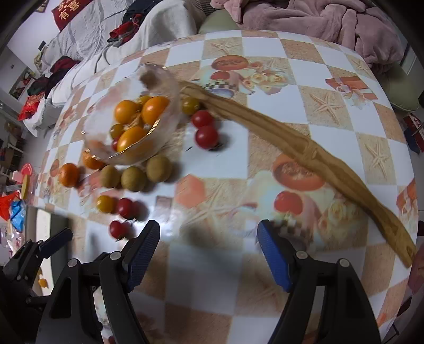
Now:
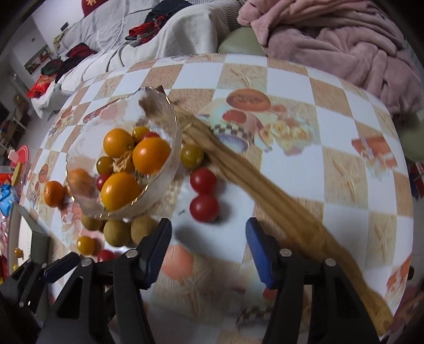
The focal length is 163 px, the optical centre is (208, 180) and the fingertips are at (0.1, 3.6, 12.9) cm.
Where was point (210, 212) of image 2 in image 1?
[212, 139]
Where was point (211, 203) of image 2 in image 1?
[211, 132]
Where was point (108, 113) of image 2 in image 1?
[115, 91]
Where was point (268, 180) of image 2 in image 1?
[256, 112]
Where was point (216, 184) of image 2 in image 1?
[214, 122]
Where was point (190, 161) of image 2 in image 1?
[189, 107]
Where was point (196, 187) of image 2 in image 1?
[197, 124]
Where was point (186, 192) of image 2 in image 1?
[190, 134]
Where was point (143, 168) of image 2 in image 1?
[151, 119]
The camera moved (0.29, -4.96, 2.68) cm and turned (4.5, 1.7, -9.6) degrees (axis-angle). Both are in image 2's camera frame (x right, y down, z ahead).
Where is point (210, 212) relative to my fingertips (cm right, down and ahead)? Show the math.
In image 1: (212, 139)
Lens distortion: small
With the camera's turn undone = (212, 139) rotated by (-4.5, -1.7, 9.6) degrees = (213, 153)
Disparity in y = 153 - 212 = -59 px
Pixels from centre = 153 - 180 = -27 px
Depth = (focal length × move down - pixels from centre × move ahead) / disparity = (163 × (-4.96) - (-27) × 2.68) / (-59) = (-808.48 - (-72.36)) / (-59) = -736.12 / (-59) = 12.5 cm
Right of the camera = (x - centre x) × depth / focal length = (210 - 208) × 12.5 / 163 = 0.2 cm
Down from the camera = (y - centre y) × depth / focal length = (212 - 180) × 12.5 / 163 = 2.5 cm
From the fingertips = (right, down, depth) - fingertips = (0.2, 2.5, 12.5) - (0.1, 3.6, 12.9) = (0.1, -1.1, -0.4) cm
If I closed now, would that point be between the fingertips? maybe
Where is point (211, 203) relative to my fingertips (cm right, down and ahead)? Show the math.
In image 1: (211, 132)
Lens distortion: small
With the camera's turn undone = (211, 132) rotated by (-4.5, -1.7, 9.6) degrees = (213, 146)
Disparity in y = 146 - 203 = -57 px
Pixels from centre = 146 - 180 = -34 px
Depth = (focal length × move down - pixels from centre × move ahead) / disparity = (163 × (-4.96) - (-34) × 2.68) / (-57) = (-808.48 - (-91.12)) / (-57) = -717.36 / (-57) = 12.6 cm
Right of the camera = (x - centre x) × depth / focal length = (211 - 208) × 12.6 / 163 = 0.2 cm
Down from the camera = (y - centre y) × depth / focal length = (203 - 180) × 12.6 / 163 = 1.8 cm
From the fingertips = (right, down, depth) - fingertips = (0.2, 1.8, 12.6) - (0.1, 3.6, 12.9) = (0.1, -1.8, -0.3) cm
If I closed now, would that point be between the fingertips? no
